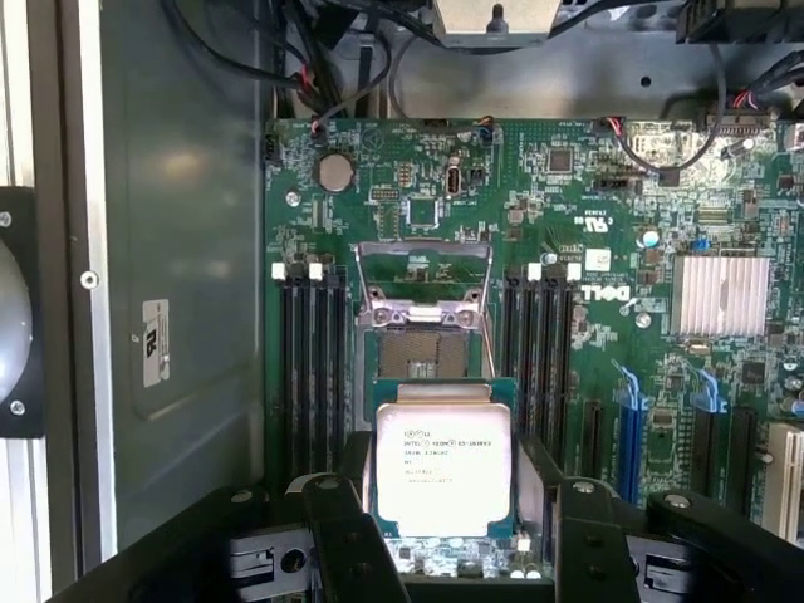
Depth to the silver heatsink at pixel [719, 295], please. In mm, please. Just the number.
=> 254
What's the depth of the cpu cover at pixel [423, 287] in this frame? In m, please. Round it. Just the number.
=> 0.28
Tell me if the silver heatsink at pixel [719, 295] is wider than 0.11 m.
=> Nope.
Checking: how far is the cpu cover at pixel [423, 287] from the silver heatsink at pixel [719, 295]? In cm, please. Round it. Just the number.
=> 15
